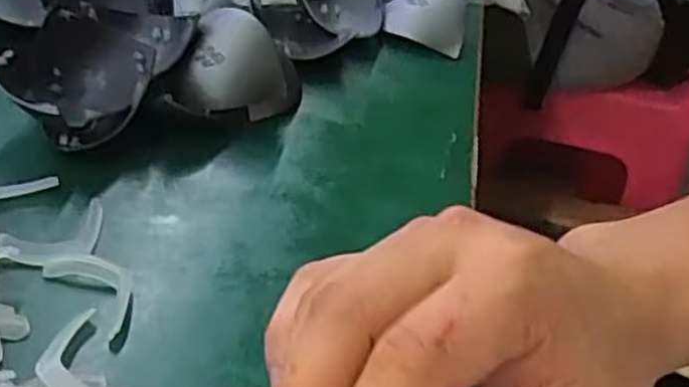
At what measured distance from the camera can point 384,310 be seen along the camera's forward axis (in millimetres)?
224

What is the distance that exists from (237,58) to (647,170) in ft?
2.449

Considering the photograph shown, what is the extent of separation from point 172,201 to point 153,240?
0.087 ft

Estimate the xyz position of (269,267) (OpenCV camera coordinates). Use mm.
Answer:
(-32, 31, 333)

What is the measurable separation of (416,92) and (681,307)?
0.701 feet

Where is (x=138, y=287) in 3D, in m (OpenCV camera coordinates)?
(-0.082, 0.038, 0.312)

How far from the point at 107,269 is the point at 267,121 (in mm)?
130

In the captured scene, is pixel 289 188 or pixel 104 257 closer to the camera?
pixel 104 257

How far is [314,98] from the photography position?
1.413 feet

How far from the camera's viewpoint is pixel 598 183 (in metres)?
1.006

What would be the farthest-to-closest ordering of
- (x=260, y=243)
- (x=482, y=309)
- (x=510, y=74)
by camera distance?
(x=510, y=74) > (x=260, y=243) > (x=482, y=309)

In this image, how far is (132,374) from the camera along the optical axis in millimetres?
281

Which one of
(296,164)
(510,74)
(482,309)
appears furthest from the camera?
(510,74)

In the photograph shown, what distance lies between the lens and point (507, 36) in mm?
880

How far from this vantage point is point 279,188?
0.370m

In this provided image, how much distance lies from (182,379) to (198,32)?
0.183 meters

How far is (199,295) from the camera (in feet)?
1.038

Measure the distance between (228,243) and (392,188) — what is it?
0.089 meters

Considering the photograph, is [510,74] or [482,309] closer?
[482,309]

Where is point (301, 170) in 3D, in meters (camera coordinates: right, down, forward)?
(-0.021, -0.011, 0.382)

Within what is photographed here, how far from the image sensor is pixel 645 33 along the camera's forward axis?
3.032ft

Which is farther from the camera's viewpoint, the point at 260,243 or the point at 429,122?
the point at 429,122

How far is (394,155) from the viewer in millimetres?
405
